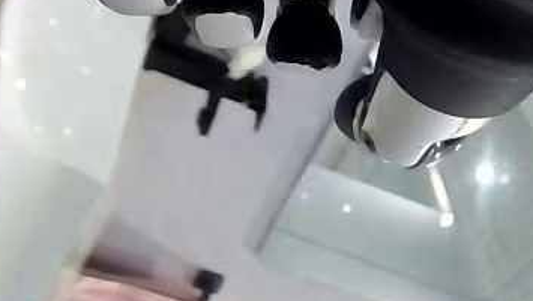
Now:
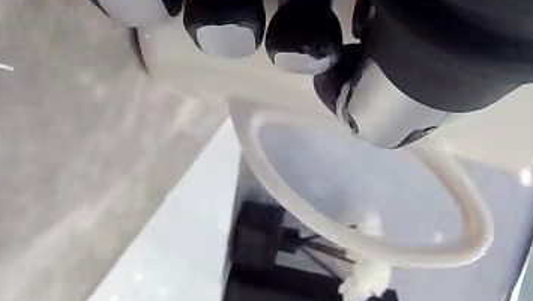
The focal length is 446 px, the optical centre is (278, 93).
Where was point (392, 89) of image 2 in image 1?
on the gripper
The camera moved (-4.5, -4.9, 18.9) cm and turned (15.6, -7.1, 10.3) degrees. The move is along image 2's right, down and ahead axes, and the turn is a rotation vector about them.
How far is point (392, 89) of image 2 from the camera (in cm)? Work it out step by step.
In image 1: it moves with the camera, so can't triangulate
Depth by eye ≈ 9.4 cm
